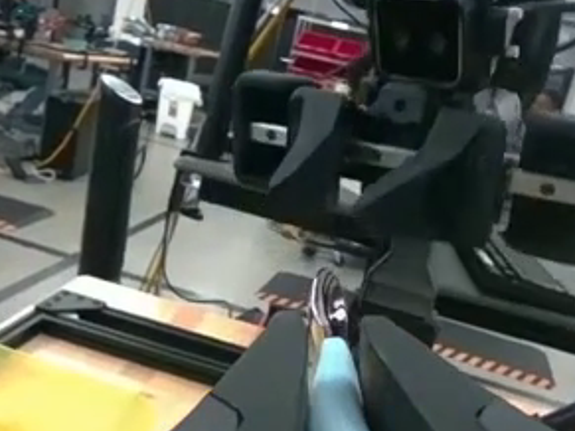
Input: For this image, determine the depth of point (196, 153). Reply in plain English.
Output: It's about 109.1 centimetres away.
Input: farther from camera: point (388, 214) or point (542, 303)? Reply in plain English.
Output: Probably point (542, 303).
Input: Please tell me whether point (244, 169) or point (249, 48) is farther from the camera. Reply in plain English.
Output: Looks like point (249, 48).
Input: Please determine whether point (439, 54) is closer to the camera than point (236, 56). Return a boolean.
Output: True
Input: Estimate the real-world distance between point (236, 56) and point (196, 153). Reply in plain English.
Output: My estimate is 17.4 centimetres.
